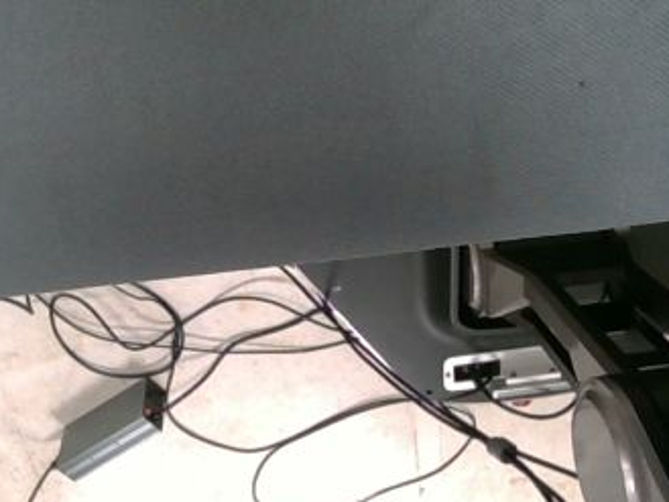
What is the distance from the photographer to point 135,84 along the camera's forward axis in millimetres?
178

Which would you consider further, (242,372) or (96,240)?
(242,372)

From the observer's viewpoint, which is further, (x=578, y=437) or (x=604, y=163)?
(x=578, y=437)

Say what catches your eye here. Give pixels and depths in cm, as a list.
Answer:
- small grey box (108,437): 133.6 cm

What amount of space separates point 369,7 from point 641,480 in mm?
404

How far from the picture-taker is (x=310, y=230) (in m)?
0.205

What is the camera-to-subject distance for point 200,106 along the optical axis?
0.183m

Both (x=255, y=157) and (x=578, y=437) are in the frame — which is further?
(x=578, y=437)

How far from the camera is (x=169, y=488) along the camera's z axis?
1.539 meters

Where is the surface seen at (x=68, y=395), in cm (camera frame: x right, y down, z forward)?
(-47.3, 25.6, 137.9)

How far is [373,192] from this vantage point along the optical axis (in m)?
0.201

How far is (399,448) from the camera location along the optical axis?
5.042ft

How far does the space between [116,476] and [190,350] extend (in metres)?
0.352

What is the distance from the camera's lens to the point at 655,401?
1.669ft

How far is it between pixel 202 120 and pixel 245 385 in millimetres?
1257

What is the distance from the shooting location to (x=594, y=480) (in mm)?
559

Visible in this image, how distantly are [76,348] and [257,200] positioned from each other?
3.983 ft

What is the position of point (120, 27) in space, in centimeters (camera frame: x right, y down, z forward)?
(-4.7, -4.9, 17.0)
